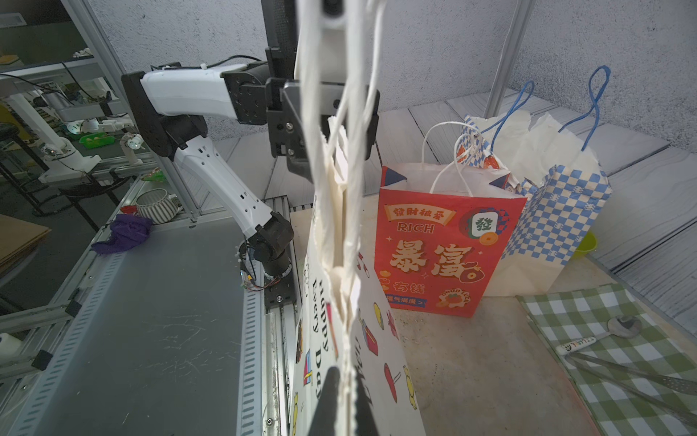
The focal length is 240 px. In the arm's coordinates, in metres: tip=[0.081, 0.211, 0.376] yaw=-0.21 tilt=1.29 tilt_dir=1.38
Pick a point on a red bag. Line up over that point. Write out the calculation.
Red bag: at (441, 238)
Going straight down, the gripper lands at: (346, 371)
Error right in the picture ≈ 0.145 m
Error up in the picture ≈ 0.250 m
Picture right, in the arm's axes = (cos(yaw), sin(yaw)) = (cos(-0.21), sin(-0.21)) = (0.978, -0.208)
Picture up, in the arm's axes = (-sin(yaw), cos(yaw)) = (0.208, 0.978)
Move = error right × picture right + error up × picture up = 0.145 × (0.978, -0.208) + 0.250 × (0.208, 0.978) = (0.194, 0.214) m
New position = tip + move = (0.081, 0.211) + (0.194, 0.214) = (0.275, 0.425) m
Distance to move = √(0.194² + 0.214²) = 0.289 m
Lined up to begin with (within 0.02 m)? 0.289 ≥ 0.02, so no
